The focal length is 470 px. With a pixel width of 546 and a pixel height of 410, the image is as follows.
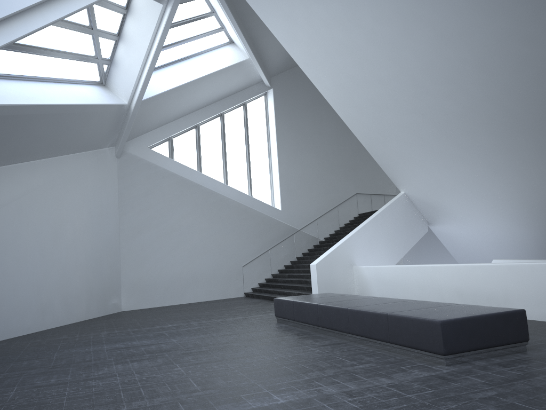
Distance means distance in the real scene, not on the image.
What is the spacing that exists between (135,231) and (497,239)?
1287 centimetres

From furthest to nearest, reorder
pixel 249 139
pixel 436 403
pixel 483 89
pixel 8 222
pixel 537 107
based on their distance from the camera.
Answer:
pixel 249 139, pixel 8 222, pixel 483 89, pixel 537 107, pixel 436 403

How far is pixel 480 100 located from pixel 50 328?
40.6 ft

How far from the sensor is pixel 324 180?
23.9 metres

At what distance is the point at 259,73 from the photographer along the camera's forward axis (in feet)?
70.2

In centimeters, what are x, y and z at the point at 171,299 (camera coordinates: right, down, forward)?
(-388, 360, 1807)

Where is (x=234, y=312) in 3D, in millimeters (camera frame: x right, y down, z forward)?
(-1138, 3191, 14115)

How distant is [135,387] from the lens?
5951 millimetres

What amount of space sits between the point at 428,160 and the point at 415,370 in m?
9.82

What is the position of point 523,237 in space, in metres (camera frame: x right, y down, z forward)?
(7.84, 1.02, 14.77)

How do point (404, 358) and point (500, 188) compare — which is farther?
point (500, 188)

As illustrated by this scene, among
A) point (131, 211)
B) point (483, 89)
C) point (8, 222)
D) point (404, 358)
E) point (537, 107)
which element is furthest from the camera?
point (131, 211)

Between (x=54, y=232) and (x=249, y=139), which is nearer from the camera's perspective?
(x=54, y=232)

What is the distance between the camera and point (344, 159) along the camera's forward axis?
2495 cm

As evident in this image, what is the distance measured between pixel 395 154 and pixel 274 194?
779cm

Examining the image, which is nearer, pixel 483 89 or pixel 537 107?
pixel 537 107

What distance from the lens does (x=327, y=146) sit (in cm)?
2431

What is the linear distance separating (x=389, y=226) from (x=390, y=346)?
10.5 metres

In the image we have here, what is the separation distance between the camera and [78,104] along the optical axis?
13188mm

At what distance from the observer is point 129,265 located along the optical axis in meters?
17.3

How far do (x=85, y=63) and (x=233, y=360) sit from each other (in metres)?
10.8

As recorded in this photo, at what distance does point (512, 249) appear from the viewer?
52.7 ft

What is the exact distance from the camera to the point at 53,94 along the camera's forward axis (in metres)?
12.6
